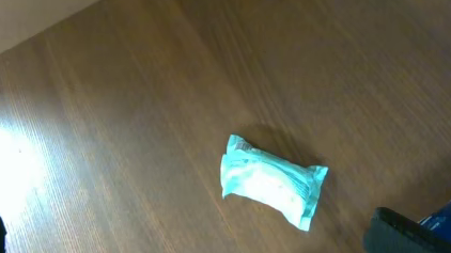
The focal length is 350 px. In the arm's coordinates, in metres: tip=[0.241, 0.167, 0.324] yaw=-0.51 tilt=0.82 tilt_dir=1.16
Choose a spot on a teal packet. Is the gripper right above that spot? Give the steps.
Teal packet: at (263, 178)
Going straight down, the gripper lands at: (224, 235)
Offset right in the picture ≈ 0.046 m
Offset up in the picture ≈ 0.060 m
Picture right, in the arm's axes = (cos(yaw), sin(yaw)) = (cos(-0.51), sin(-0.51)) = (0.873, -0.488)
Picture up, in the arm's axes = (-sin(yaw), cos(yaw)) = (0.488, 0.873)
Move = offset right × picture right + offset up × picture up = 0.046 × (0.873, -0.488) + 0.060 × (0.488, 0.873) = (0.069, 0.030) m
New position = tip + move = (0.241, 0.167) + (0.069, 0.030) = (0.310, 0.197) m
Length of the move = √(0.069² + 0.030²) = 0.075 m
Lined up (within 0.02 m)? 0.075 ≥ 0.02, so no
